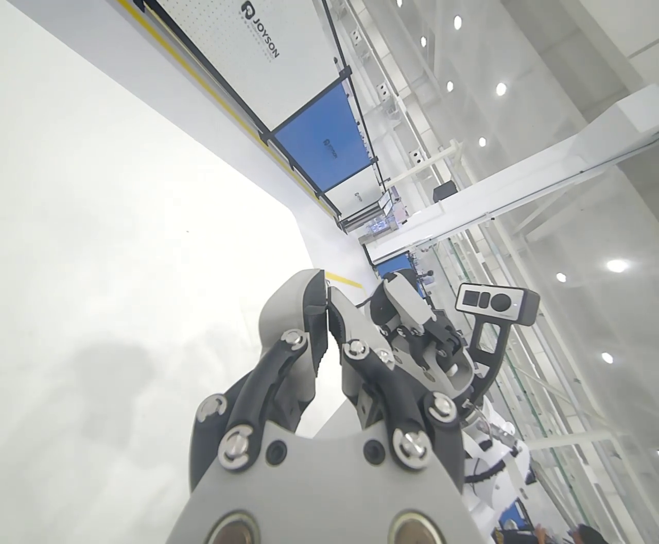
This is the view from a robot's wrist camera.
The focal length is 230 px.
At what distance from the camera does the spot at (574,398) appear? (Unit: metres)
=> About 2.863 m
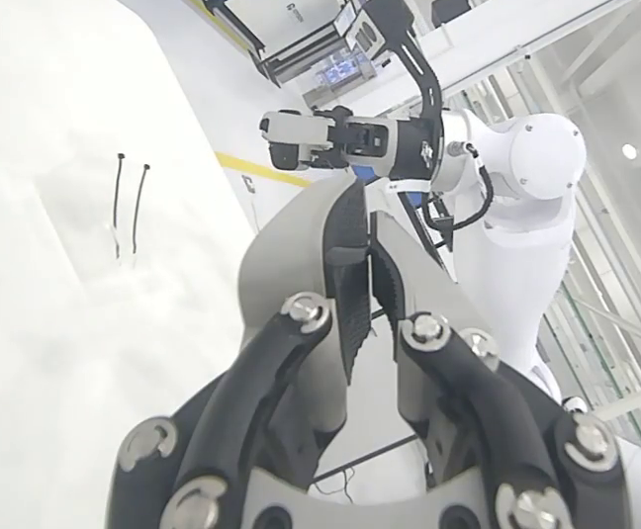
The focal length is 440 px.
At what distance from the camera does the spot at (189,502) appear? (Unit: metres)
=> About 0.067 m
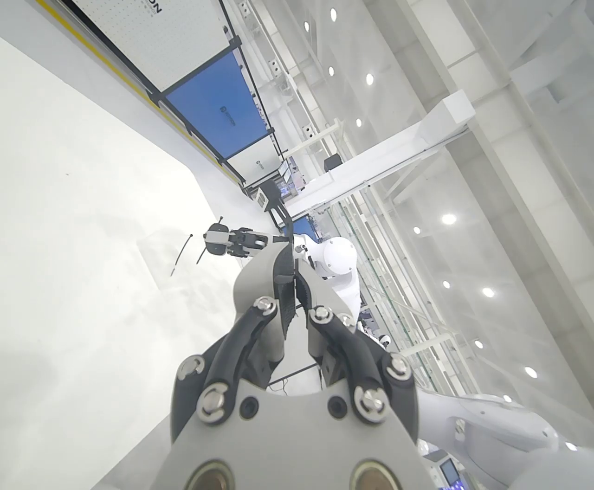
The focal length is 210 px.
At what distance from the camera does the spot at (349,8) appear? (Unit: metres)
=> About 3.103 m
